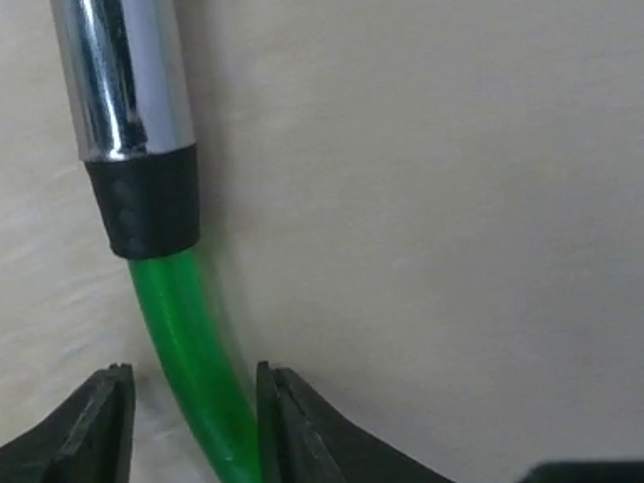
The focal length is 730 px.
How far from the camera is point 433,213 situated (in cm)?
14.6

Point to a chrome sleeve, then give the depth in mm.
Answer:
[119,42], 117 mm

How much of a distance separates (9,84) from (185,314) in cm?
5.9

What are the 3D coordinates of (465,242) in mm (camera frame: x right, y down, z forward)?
(27, 0, 148)

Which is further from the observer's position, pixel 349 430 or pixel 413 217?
pixel 413 217

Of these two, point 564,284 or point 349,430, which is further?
point 564,284

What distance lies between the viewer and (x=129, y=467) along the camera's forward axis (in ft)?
0.501

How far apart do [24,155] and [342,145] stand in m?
0.065

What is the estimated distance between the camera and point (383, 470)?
91mm

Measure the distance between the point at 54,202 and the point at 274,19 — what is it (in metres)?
0.058

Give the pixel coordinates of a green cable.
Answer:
(202, 361)

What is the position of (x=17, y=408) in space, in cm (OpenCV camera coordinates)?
(-6.9, 3.8, 15.8)

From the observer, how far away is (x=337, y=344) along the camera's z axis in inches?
6.04

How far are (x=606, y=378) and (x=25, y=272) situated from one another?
121mm

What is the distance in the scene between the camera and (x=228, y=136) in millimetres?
142

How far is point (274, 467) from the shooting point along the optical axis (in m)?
0.136

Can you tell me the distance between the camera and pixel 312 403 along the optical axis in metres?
0.120

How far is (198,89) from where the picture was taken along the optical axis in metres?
0.140
